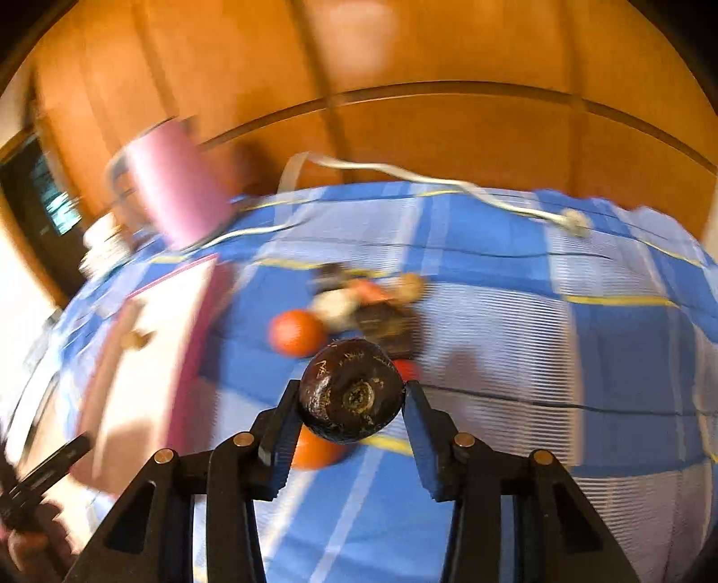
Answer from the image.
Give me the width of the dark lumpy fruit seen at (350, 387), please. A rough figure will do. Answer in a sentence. A gripper closing on the dark lumpy fruit seen at (350, 387) needs an opening of about 4cm.
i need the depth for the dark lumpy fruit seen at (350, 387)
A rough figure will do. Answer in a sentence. The range from the camera to the dark lumpy fruit seen at (350, 387) is 10cm.
